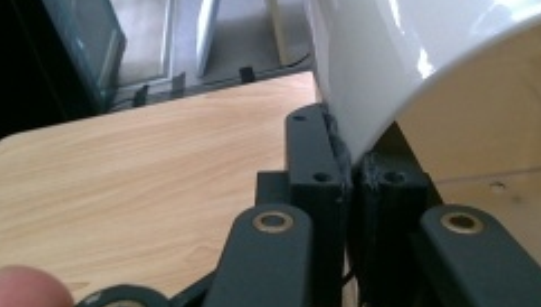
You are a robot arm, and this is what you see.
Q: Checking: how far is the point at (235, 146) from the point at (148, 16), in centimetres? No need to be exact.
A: 195 centimetres.
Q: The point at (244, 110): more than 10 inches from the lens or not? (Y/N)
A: Y.
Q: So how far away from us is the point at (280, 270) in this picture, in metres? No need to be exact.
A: 0.06 metres.
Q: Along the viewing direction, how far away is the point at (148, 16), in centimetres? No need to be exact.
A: 217 centimetres.
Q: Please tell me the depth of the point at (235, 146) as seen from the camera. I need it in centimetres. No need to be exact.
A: 39 centimetres.
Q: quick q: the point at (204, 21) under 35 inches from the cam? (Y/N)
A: N.
